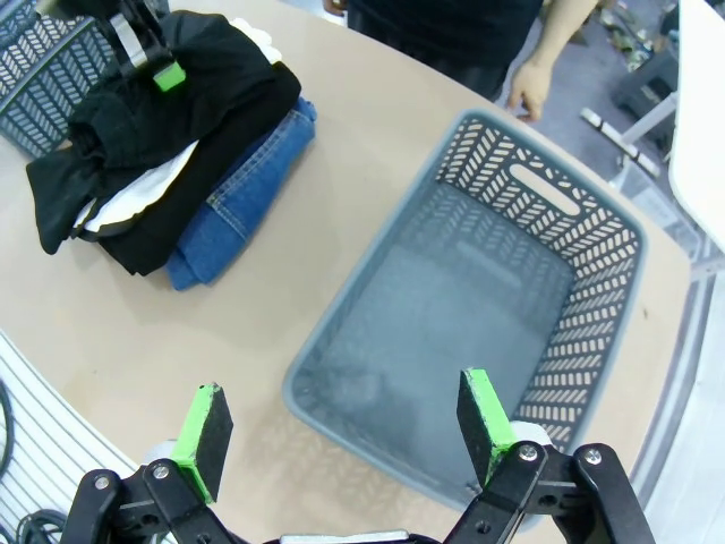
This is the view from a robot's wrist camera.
[request] Please estimate how far pixel x=245, y=202 lies from pixel x=182, y=519.
A: 23cm
B: 47cm
C: 33cm
D: 68cm
[reply] C: 33cm
[request] Need depth of pixel x=578, y=482 from the camera.
A: 8cm
B: 2cm
C: 4cm
[reply] A: 8cm
[request] Distance between pixel x=578, y=482 and pixel x=570, y=328 please
A: 35cm
B: 9cm
C: 17cm
D: 4cm
[reply] A: 35cm
[request] What depth would a depth sensor at the camera report for pixel x=182, y=519?
A: 8cm
B: 3cm
C: 17cm
D: 36cm
[reply] A: 8cm
[request] Can you tell how much farther the camera is from pixel x=346, y=120 than from pixel x=570, y=328?
A: 13cm
B: 5cm
C: 3cm
D: 8cm
[reply] D: 8cm
[request] What's the depth of pixel x=399, y=279 in this frame?
A: 308cm
B: 42cm
C: 82cm
D: 159cm
[reply] B: 42cm
[request] Please determine how far apart pixel x=241, y=466 and pixel x=346, y=120 are.
A: 40cm
B: 83cm
C: 173cm
[reply] A: 40cm
[request] What's the depth to pixel x=241, y=466?
A: 58cm
B: 36cm
[reply] B: 36cm
